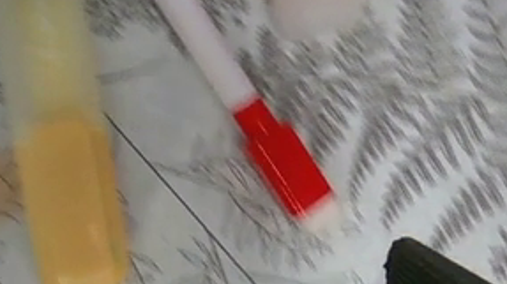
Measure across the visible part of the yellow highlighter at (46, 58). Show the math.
Actual size ≈ 2.3 cm
Endpoints: (0, 66), (93, 51)
Size in the image = √((93 − 0)² + (66 − 51)²) = 94 px
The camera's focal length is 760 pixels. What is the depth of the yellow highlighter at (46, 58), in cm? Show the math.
Distance = focal length × actual size / size in the image = 760 × 2.3 / 94 = 18.6 cm
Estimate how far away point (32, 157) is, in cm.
18.5
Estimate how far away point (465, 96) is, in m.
0.218
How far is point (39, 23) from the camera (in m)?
0.182
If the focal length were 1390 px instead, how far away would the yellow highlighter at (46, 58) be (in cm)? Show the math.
Distance = focal length × actual size / size in the image = 1390 × 2.3 / 94 = 34.0 cm
